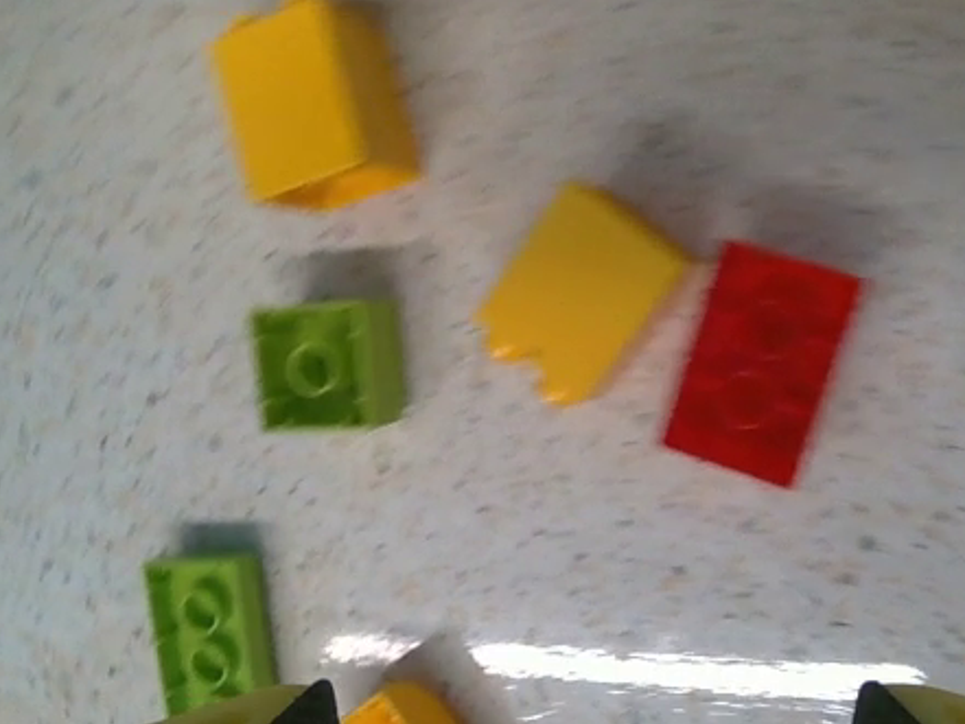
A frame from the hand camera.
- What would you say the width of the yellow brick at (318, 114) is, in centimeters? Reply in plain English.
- The width across the yellow brick at (318, 114) works out to 4.1 centimeters.
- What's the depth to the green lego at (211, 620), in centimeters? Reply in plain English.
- From the viewpoint of this photo, the green lego at (211, 620) is 24.6 centimeters away.
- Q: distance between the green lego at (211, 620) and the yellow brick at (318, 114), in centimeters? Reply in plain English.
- The 3D distance between the green lego at (211, 620) and the yellow brick at (318, 114) comes to 14.7 centimeters.
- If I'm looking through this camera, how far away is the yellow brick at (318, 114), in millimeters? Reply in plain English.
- Along the camera's viewing axis, the yellow brick at (318, 114) is 191 millimeters out.
